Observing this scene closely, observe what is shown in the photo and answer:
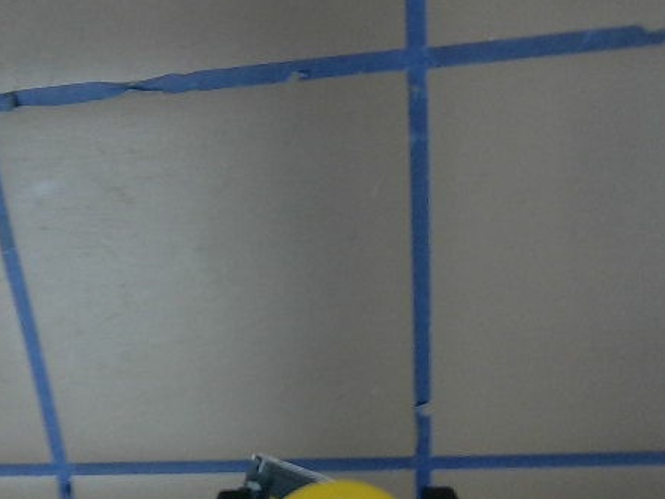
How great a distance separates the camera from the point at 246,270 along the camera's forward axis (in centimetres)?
39.3

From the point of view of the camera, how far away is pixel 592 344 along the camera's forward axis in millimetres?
397

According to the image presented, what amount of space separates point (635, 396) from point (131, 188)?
312 mm

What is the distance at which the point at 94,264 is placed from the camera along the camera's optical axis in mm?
396

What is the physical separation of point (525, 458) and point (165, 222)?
259 millimetres

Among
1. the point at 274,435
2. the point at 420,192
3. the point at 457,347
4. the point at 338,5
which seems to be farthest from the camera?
the point at 274,435

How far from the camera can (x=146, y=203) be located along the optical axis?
38.2 cm

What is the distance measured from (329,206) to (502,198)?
0.299 ft

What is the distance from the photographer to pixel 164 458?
442mm

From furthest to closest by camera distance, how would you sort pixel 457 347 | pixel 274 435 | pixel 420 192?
pixel 274 435 → pixel 457 347 → pixel 420 192

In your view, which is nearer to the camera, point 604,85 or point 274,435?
point 604,85

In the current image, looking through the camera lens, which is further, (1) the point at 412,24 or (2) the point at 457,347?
(2) the point at 457,347

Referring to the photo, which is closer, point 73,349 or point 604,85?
point 604,85

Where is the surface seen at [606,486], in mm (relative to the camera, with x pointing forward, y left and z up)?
(429, -168, -146)

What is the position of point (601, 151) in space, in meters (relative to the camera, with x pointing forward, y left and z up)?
(0.360, -0.136, 0.049)

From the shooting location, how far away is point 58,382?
16.77 inches

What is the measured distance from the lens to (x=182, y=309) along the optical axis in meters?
0.40

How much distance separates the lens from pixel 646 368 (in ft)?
1.31

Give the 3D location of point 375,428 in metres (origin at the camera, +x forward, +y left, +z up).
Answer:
(0.424, -0.027, -0.110)

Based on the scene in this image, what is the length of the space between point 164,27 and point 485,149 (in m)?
0.18

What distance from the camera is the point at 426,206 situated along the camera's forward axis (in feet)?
1.23

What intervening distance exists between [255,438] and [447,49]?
0.26 metres

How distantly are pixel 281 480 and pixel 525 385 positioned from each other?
25.2 cm
